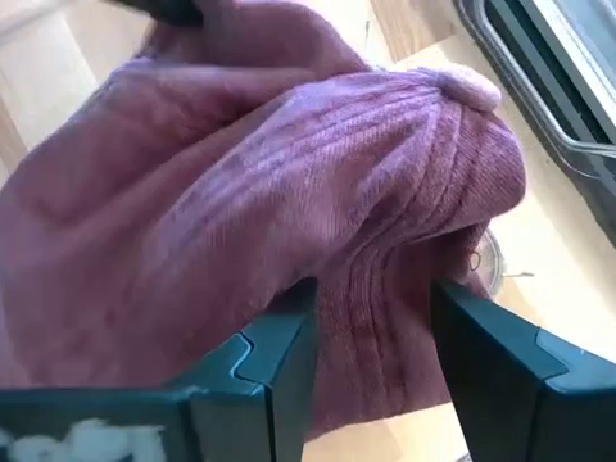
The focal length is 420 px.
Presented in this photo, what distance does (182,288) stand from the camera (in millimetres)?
107

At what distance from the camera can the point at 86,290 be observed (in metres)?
0.128

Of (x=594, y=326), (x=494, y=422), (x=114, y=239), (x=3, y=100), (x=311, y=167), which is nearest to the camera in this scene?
(x=494, y=422)

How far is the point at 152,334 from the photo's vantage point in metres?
0.114

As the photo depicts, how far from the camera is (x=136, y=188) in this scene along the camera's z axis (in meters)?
0.125

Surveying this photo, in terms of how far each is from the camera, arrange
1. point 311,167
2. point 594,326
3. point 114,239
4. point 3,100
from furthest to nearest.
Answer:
point 3,100 → point 594,326 → point 114,239 → point 311,167

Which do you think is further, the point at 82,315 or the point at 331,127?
the point at 82,315

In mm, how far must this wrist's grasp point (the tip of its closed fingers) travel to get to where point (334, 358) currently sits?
20

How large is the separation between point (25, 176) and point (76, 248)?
3.1 cm

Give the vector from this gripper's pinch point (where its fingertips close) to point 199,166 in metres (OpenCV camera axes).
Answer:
(-0.050, -0.036, 0.011)

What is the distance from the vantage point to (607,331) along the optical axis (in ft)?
0.633

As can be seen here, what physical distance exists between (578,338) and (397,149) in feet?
0.541

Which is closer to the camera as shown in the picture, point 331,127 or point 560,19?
point 331,127

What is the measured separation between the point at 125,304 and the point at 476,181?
0.322 ft

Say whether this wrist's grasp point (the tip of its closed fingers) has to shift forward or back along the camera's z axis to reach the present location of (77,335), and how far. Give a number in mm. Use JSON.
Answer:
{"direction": "forward", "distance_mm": 22}

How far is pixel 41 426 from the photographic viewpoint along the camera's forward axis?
0.038 metres

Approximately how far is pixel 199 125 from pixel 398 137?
0.060 metres

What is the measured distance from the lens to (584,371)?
0.194ft

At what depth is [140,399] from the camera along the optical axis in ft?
0.119

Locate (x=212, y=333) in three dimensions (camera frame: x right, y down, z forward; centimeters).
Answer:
(-2.4, 2.5, 10.7)

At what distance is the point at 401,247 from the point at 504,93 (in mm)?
150

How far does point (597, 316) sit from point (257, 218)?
188 mm

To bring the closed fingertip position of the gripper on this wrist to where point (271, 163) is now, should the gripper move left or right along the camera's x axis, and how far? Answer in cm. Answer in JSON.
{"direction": "left", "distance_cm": 2.8}

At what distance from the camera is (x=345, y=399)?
0.114m

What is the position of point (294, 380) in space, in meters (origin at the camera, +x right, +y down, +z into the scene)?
(-0.002, 0.026, 0.074)

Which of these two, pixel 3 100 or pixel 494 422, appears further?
pixel 3 100

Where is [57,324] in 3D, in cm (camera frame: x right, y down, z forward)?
(-7.6, 2.8, 13.3)
